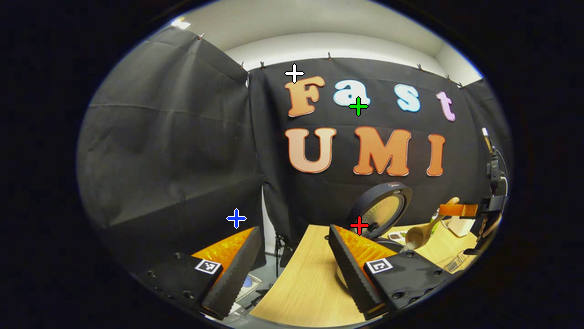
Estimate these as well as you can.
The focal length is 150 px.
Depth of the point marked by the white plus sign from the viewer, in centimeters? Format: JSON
{"estimate_cm": 84.3}
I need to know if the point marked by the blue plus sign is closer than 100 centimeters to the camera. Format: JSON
{"estimate": true}
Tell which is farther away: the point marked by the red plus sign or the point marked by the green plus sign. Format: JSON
{"estimate": "point marked by the green plus sign"}
